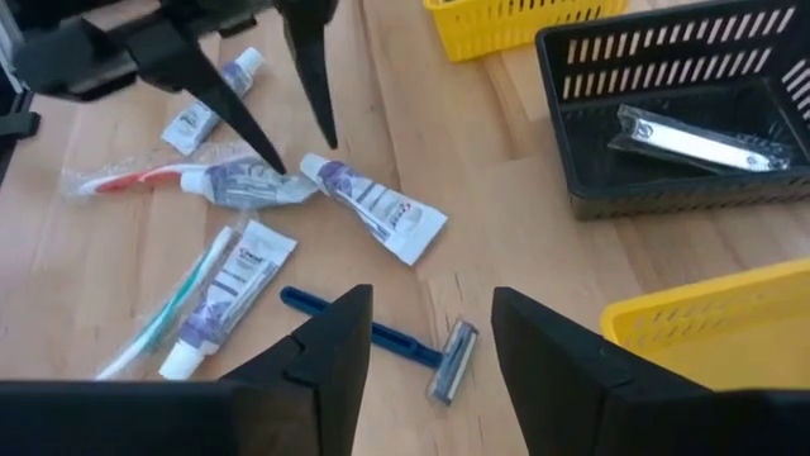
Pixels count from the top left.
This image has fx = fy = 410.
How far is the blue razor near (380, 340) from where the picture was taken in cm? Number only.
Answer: 22.0
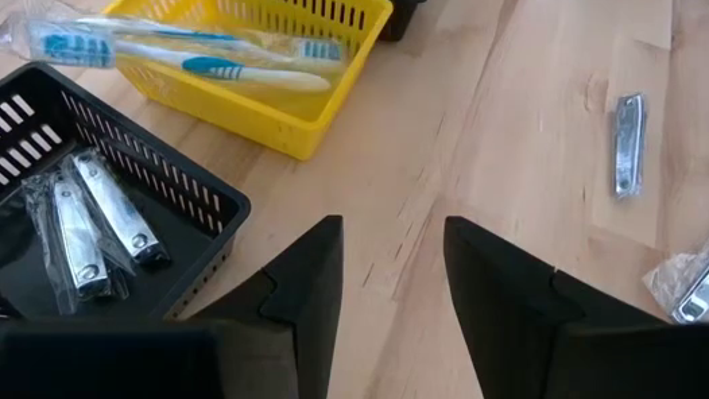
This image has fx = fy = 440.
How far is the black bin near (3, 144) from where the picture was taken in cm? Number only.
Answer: 23.1
